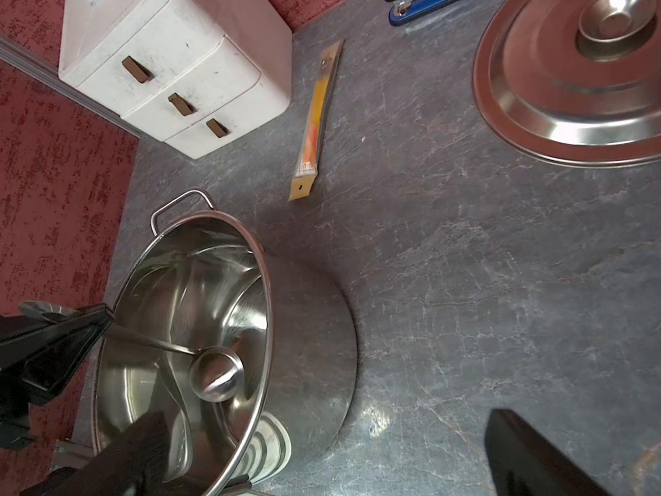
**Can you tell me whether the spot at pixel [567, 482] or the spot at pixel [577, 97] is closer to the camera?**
The spot at pixel [567, 482]

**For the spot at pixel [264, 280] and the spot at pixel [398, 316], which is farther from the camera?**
The spot at pixel [398, 316]

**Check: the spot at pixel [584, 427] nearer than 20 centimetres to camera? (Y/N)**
N

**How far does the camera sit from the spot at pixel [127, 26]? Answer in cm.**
44 centimetres

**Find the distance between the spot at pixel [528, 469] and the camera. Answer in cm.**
8 centimetres

